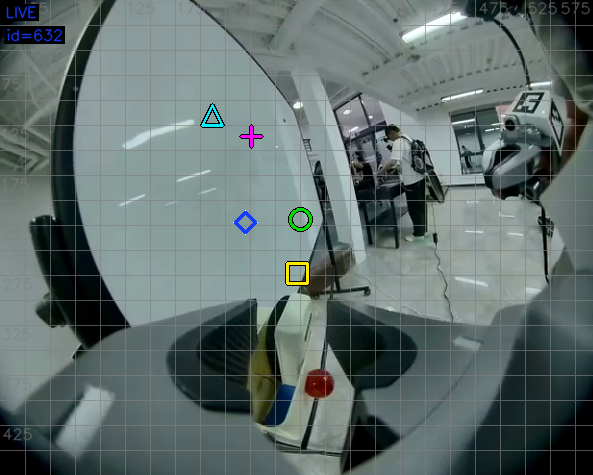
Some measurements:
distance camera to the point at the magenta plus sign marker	31.6 cm
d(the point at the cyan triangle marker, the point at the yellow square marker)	43.1 cm
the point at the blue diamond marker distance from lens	25.7 cm
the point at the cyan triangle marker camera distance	19.3 cm
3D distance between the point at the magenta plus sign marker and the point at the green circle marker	33.4 cm
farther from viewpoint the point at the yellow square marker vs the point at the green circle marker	The point at the green circle marker
